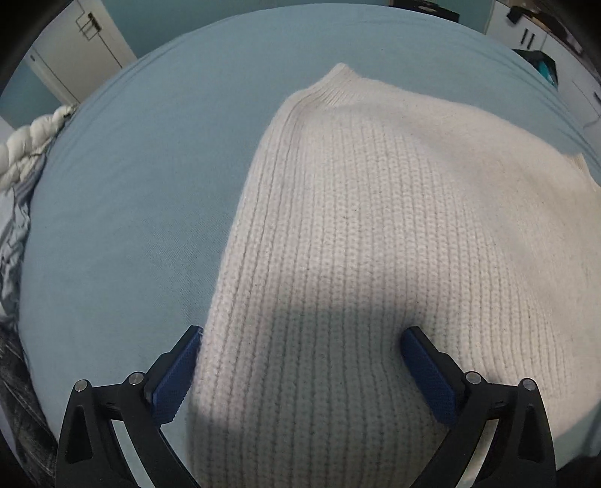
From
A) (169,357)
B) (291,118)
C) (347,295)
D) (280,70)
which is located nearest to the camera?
(169,357)

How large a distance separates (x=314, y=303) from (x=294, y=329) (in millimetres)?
16

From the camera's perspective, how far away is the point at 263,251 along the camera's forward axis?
0.396 feet

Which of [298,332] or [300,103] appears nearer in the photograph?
[298,332]

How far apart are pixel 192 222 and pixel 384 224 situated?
0.15 m

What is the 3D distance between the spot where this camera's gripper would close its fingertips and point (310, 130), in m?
0.13

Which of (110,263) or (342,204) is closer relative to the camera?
(342,204)

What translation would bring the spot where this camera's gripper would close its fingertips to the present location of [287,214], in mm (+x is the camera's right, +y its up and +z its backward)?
(-8, 59, 0)

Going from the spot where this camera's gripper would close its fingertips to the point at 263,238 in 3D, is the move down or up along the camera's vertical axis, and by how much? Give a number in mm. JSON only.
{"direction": "up", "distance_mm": 45}

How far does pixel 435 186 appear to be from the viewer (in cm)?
12.3

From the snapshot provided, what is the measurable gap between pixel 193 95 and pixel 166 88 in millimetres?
96

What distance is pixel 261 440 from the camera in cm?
7.3

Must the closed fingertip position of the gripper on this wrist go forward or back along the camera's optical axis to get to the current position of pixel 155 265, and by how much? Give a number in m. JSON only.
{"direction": "forward", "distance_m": 0.048}

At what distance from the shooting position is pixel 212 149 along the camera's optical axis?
0.20 meters

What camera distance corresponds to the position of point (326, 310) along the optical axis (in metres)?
0.11

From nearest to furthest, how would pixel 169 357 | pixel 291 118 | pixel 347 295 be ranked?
pixel 169 357 < pixel 347 295 < pixel 291 118

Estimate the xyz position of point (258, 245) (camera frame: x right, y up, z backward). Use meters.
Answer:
(-0.023, 0.006, -0.122)

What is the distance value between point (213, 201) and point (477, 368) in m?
0.23

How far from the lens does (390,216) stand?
0.12 meters

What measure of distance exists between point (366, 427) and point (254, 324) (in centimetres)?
7.0

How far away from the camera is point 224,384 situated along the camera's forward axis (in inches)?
3.47

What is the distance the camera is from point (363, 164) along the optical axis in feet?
0.45

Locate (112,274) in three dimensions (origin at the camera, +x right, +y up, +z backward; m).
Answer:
(-0.200, -0.019, -0.182)

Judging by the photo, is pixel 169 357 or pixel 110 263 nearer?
pixel 169 357

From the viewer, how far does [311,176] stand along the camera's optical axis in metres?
0.14

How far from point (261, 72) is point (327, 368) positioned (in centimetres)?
33.3

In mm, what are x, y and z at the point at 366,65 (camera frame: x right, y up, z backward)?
(86, 256, -221)
